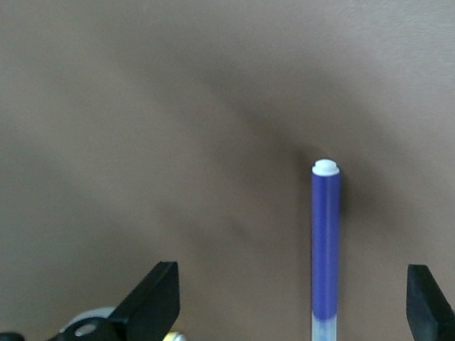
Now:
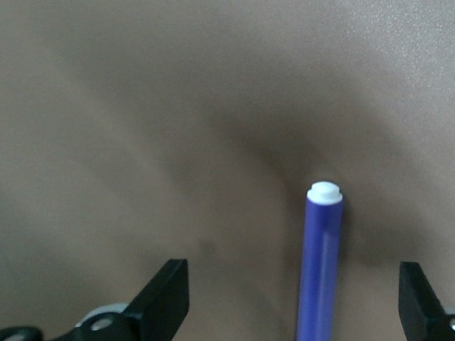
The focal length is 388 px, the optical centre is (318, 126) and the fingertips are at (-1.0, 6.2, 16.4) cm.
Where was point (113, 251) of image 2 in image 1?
[160, 221]
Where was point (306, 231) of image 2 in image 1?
[313, 203]
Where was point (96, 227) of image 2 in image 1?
[146, 202]
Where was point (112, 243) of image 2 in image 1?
[159, 215]
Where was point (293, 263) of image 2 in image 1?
[305, 225]
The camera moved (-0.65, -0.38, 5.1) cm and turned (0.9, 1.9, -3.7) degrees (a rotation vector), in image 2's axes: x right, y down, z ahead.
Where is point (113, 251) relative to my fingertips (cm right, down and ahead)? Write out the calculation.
Same point in image 1: (160, 221)
Lens distortion: small
Corrected for the turn = (160, 221) rotated by (-0.9, -1.9, 3.7) degrees = (138, 218)
Shift in y = 218 - 251 = -33 px
Pixels from centre = 218 - 126 = 92 px
Depth = (focal length * move down - pixels from centre * move ahead) / shift = (388 * (-0.38) - 92 * 5.1) / (-33) = (-147.44 - 469.2) / (-33) = -616.64 / (-33) = 18.7 cm
Right of the camera = (x - centre x) * depth / focal length = (113 - 318) * 18.7 / 388 = -9.9 cm
Down from the camera = (y - centre y) * depth / focal length = (251 - 126) * 18.7 / 388 = 6.0 cm
Offset = (right, down, depth) - fingertips = (-9.9, 6.0, 18.7) - (-1.0, 6.2, 16.4) = (-8.9, -0.2, 2.3) cm
Is that point where the fingertips would close? no
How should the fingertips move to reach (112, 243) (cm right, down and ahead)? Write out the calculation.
Same point in image 1: (159, 215)
Lens distortion: small
Corrected for the turn = (159, 215) rotated by (-0.9, -1.9, 3.7) degrees = (137, 212)
Shift in y = 212 - 243 = -31 px
Pixels from centre = 212 - 126 = 86 px
Depth = (focal length * move down - pixels from centre * move ahead) / shift = (388 * (-0.38) - 86 * 5.1) / (-31) = (-147.44 - 438.6) / (-31) = -586.04 / (-31) = 18.9 cm
Right of the camera ~ -10.2 cm
Down from the camera ~ 5.8 cm
Offset = (right, down, depth) - fingertips = (-10.2, 5.8, 18.9) - (-1.0, 6.2, 16.4) = (-9.2, -0.4, 2.5) cm
Is that point where the fingertips would close? no
